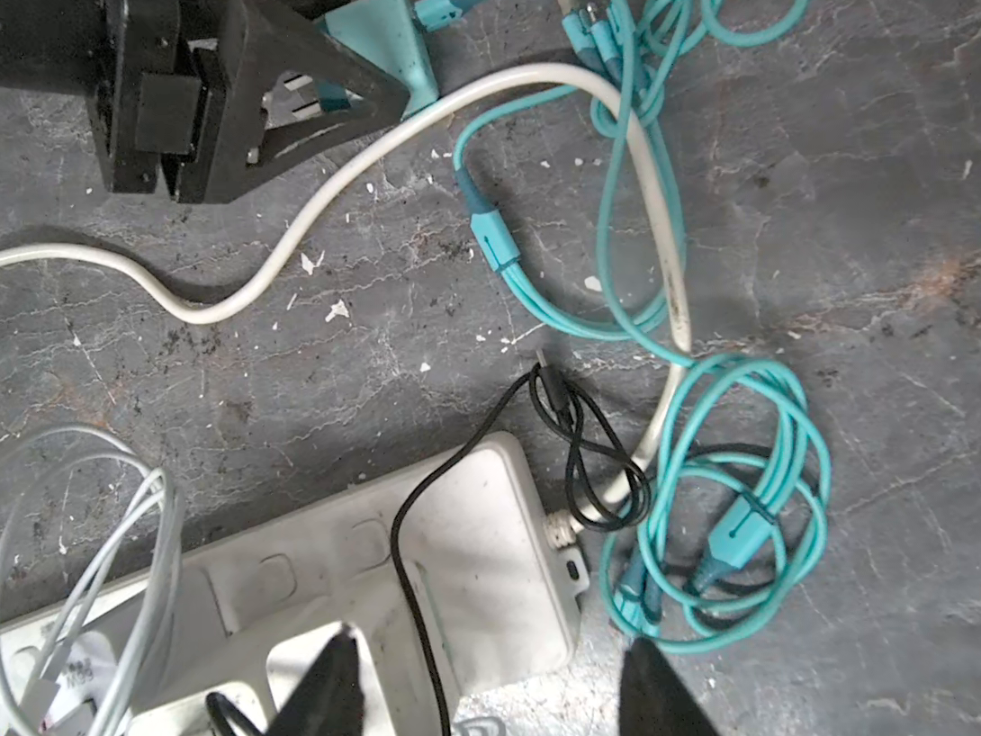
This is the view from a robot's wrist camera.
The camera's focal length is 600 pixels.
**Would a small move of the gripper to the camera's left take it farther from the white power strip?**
no

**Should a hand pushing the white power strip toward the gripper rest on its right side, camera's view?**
no

